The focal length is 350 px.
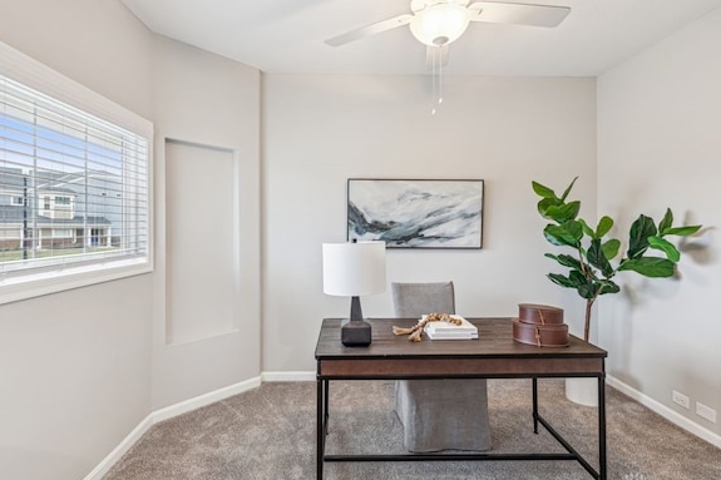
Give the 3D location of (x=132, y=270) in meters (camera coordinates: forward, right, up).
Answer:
(2.30, -1.51, -0.20)

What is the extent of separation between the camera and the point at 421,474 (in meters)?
2.03

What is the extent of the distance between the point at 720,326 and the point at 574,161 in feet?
5.68

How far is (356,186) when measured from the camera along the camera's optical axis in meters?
3.29

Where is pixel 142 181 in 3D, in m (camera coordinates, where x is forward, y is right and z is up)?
(2.47, -1.55, 0.42)

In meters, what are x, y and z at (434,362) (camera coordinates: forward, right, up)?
(1.76, 0.36, -0.61)

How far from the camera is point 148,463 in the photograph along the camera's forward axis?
2.10m

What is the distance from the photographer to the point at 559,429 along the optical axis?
2.53 metres

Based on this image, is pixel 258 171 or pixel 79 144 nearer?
pixel 79 144

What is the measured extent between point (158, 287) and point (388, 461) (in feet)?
6.49

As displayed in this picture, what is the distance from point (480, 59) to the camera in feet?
9.99

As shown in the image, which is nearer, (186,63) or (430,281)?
(186,63)

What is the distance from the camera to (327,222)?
3318 millimetres

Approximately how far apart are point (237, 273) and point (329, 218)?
96 centimetres

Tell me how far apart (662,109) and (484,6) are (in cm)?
203

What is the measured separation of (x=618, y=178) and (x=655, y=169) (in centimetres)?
35

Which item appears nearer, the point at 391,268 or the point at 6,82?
the point at 6,82

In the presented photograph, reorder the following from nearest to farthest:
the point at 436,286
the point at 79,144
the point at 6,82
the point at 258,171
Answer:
1. the point at 6,82
2. the point at 79,144
3. the point at 436,286
4. the point at 258,171

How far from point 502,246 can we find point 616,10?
75.6 inches

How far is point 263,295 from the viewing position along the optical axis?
327cm

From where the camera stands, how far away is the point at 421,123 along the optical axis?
11.1ft

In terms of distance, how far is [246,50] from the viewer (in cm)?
284

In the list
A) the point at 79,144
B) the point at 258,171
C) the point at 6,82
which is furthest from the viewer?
the point at 258,171
